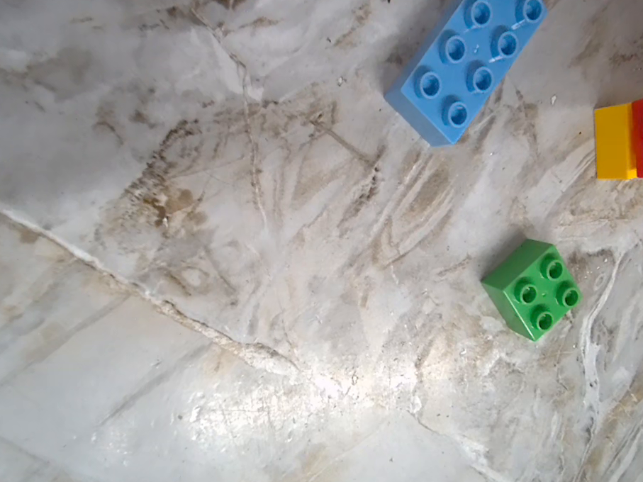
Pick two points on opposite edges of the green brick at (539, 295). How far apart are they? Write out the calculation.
Physical span ≈ 3.6 cm
Edge pixels: (506, 258), (560, 318)
Apparent span = sqrt((560 - 506)^2 + (318 - 258)^2) = 81 px
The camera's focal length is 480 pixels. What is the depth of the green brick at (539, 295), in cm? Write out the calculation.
Distance = focal length * physical span / apparent span = 480 * 3.6 / 81 = 21.3 cm
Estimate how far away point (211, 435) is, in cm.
22.0
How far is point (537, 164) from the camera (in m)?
0.229
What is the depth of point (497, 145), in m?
0.223
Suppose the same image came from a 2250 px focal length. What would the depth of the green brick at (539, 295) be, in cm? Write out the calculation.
Distance = focal length * physical span / apparent span = 2250 * 3.6 / 81 = 100.0 cm
